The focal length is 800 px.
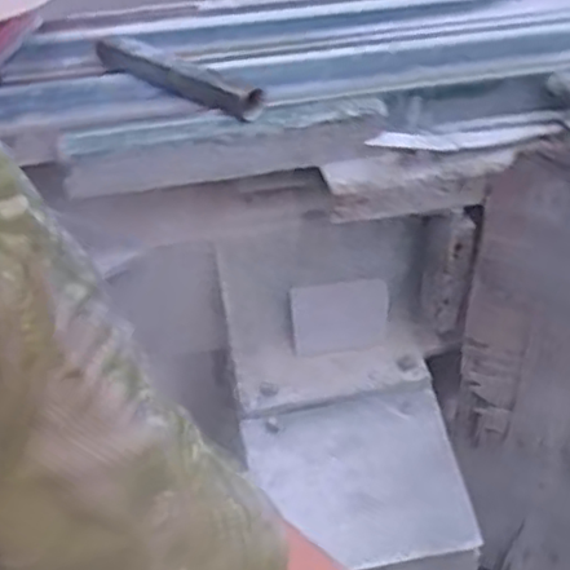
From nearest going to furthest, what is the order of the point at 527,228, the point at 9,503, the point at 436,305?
the point at 9,503 < the point at 527,228 < the point at 436,305

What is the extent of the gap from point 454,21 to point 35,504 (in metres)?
1.052

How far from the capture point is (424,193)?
932 millimetres

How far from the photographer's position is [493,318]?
101.4 centimetres

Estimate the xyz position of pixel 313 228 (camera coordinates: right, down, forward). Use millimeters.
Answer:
(37, -74, 1044)

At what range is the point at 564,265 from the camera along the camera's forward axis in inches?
36.18

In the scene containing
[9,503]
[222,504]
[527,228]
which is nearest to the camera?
[9,503]

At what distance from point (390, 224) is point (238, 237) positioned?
0.657 feet

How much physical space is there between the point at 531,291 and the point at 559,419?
0.195 m

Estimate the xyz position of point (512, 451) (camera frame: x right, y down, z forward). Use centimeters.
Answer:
(32.0, 23.5, 110.7)

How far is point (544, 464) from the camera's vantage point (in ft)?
3.563

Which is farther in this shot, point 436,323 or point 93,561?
point 436,323

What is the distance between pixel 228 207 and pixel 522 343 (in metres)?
0.416

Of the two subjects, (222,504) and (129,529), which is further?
(222,504)

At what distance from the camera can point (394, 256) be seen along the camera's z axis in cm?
106.8

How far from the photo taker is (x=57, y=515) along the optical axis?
219 millimetres

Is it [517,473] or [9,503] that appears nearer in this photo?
[9,503]

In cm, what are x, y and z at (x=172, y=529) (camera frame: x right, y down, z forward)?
(-3.4, 7.4, 24.4)

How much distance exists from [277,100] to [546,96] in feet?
1.074

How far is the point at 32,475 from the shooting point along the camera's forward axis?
0.690 ft

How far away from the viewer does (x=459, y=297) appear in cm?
104.4

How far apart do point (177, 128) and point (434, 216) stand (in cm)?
33.0

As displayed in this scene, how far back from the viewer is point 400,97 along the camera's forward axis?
98.1cm
